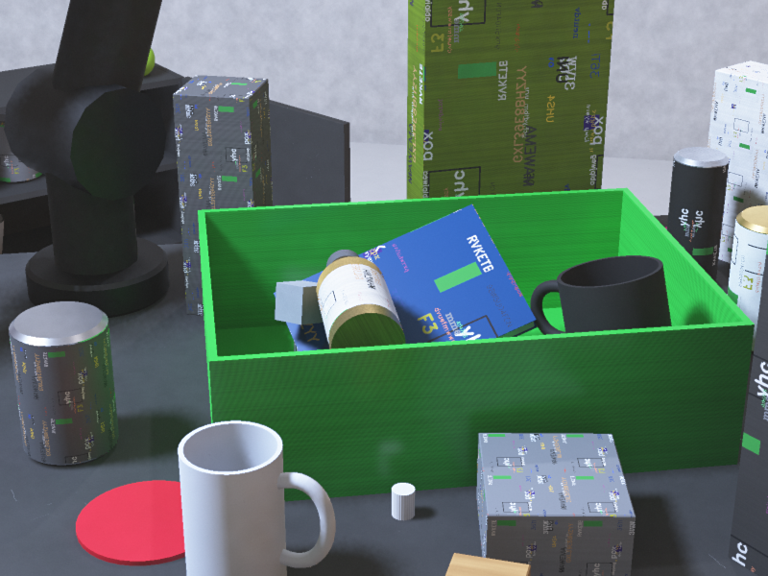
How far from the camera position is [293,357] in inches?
37.48

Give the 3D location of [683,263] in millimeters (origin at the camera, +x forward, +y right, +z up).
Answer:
(1120, 248, 20)

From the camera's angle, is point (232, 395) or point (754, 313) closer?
point (232, 395)

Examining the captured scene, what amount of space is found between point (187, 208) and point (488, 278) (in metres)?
0.302

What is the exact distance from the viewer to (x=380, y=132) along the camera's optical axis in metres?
4.625

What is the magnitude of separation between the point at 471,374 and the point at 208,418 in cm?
25.1

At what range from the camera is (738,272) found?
1.201 m

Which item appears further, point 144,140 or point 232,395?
point 144,140

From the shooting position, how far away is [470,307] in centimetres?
111.5

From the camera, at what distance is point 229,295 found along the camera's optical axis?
1246mm

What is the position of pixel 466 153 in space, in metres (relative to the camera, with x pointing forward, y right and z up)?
(1.339, 0.081, 0.133)

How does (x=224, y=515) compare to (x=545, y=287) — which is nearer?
(x=224, y=515)

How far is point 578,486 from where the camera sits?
3.005 ft

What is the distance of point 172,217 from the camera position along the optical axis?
8.512ft

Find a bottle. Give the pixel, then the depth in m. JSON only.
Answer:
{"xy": [356, 303], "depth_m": 1.006}

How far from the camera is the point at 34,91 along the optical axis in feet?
4.122

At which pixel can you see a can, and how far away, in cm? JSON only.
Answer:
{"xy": [699, 204], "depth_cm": 130.9}

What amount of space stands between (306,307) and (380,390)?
150 millimetres

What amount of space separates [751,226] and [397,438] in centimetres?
39.7
